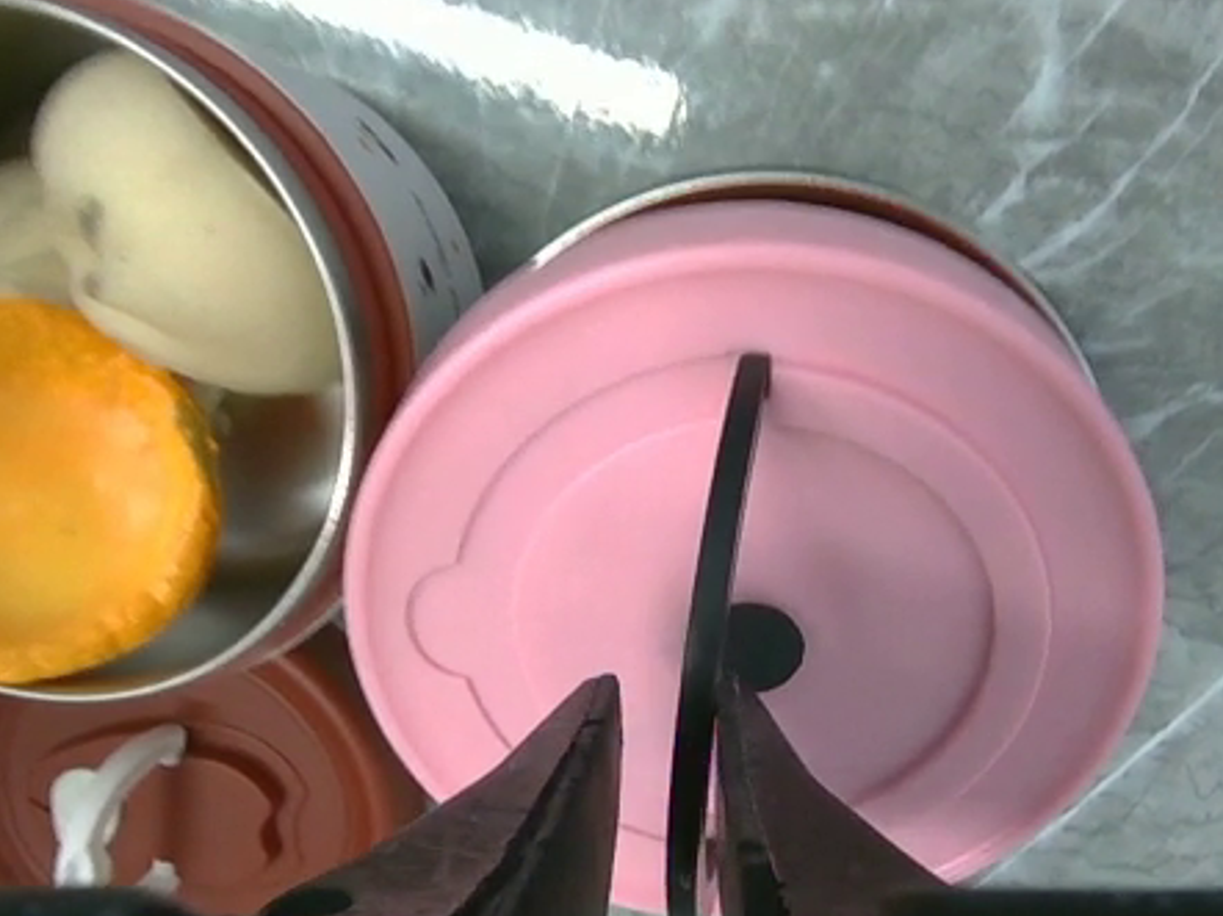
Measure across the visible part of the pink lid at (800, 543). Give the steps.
Actual span ≈ 11.7 cm
Edge pixels: (346, 597), (1151, 502)
Span in the image = √((1151 − 346)² + (597 − 502)²) = 811 px
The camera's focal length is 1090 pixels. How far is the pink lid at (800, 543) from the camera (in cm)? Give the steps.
Distance = focal length × actual span ÷ span in the image = 1090 × 11.7 ÷ 811 = 15.7 cm
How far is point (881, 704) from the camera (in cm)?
17.7
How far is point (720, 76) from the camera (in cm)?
22.1
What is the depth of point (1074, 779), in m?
0.173
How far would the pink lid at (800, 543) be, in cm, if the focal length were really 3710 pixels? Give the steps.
Distance = focal length × actual span ÷ span in the image = 3710 × 11.7 ÷ 811 = 53.5 cm
